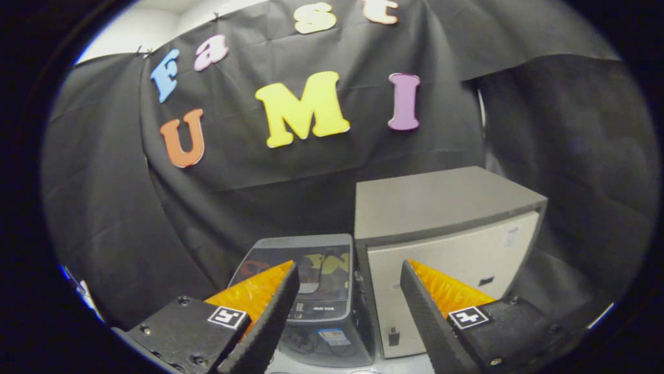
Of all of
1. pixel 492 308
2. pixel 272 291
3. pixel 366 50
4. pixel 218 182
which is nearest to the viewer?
pixel 492 308

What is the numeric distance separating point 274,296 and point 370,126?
39.3 centimetres

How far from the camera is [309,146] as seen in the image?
1.421ft

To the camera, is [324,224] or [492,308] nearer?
[492,308]

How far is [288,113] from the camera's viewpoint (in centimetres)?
40.6

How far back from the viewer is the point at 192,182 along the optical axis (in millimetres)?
483

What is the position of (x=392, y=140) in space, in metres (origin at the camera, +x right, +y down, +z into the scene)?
(0.125, -0.112, 0.419)

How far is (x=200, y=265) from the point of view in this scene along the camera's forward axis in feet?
1.90

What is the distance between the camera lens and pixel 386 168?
44.0cm

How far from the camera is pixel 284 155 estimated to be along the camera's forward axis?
44.3 centimetres

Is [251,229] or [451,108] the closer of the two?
[451,108]

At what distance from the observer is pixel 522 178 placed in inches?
15.93

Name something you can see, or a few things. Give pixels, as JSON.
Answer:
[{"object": "small washing machine", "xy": [316, 309]}, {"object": "taller pale cabinet", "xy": [451, 238]}]

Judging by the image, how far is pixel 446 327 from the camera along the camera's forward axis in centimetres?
6.0

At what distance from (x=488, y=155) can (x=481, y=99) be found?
0.550ft

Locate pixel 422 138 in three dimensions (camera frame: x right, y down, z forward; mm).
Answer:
(194, -119, 411)

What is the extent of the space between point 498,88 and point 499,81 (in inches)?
1.08

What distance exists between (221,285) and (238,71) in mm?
759
